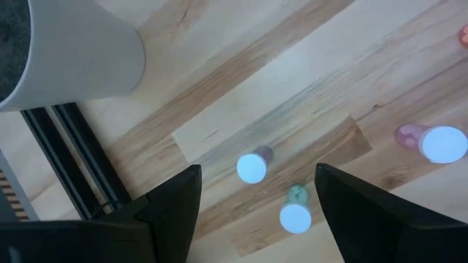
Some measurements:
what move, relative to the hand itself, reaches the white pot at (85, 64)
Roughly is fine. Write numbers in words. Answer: Fifteen centimetres to the left, then four centimetres up, then twelve centimetres forward.
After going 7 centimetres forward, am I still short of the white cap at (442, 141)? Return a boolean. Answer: False
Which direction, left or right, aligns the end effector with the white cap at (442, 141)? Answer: Right.
